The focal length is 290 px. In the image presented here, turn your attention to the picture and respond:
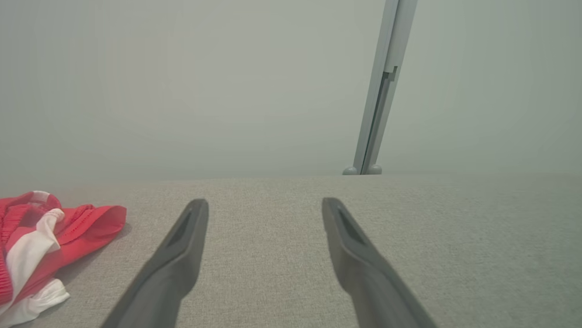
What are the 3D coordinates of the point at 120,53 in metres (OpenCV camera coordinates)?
(-0.350, -0.229, 0.577)

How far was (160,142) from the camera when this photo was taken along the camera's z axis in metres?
0.670

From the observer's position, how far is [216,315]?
0.229m

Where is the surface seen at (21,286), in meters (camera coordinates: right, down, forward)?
(-0.218, 0.098, 0.202)

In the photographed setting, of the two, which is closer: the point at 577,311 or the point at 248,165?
the point at 577,311

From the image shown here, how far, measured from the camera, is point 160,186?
423mm

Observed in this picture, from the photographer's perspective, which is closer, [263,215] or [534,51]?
[263,215]

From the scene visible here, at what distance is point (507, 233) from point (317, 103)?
18.41 inches

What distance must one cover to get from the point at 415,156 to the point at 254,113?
47.2 centimetres

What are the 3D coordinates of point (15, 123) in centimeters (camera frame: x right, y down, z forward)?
(-60.8, -9.3, 58.1)

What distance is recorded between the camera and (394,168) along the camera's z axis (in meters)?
0.850

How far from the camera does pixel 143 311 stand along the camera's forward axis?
0.197 feet

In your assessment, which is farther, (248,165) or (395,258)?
(248,165)

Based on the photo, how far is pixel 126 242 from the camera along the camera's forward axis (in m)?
0.299

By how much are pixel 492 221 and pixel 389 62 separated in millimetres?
457

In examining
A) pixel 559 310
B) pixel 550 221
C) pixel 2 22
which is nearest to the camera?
pixel 559 310

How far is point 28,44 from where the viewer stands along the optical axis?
0.531 m

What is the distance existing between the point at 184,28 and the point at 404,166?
0.665m

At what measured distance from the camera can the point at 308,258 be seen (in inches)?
11.64

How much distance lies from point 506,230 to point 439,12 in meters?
0.527

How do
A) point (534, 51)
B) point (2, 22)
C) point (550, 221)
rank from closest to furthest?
point (550, 221) < point (2, 22) < point (534, 51)

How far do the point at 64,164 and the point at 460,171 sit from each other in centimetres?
107.3

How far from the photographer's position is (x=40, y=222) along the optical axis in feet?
0.804
